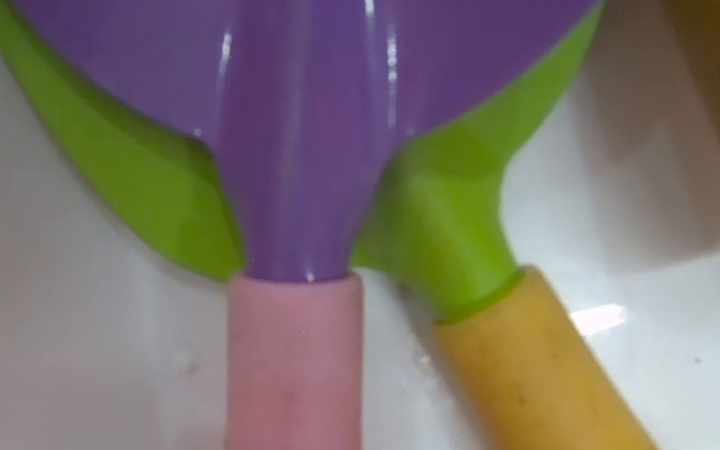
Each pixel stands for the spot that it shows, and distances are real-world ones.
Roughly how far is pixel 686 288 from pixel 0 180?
0.102m

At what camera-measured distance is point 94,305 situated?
0.259 ft

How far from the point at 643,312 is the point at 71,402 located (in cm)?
8.9

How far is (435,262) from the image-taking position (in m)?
0.073

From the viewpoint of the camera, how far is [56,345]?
0.078 meters

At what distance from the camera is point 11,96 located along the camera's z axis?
0.244ft

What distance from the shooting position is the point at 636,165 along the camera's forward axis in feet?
0.286

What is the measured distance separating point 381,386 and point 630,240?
41 millimetres

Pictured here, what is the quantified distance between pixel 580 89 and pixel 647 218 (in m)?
0.020

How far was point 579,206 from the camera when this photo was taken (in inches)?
3.42

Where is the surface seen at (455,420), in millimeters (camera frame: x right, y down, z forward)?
(15, 30, 89)

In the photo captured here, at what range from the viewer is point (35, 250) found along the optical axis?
77 mm

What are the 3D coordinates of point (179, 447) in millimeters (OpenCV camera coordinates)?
(-29, 34, 83)

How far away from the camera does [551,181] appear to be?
8.6 cm

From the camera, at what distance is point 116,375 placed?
3.16 inches

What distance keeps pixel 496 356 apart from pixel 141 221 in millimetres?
50

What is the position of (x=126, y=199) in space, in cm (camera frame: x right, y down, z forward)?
(-3.2, -0.3, 7.3)

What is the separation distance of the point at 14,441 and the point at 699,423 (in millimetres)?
110
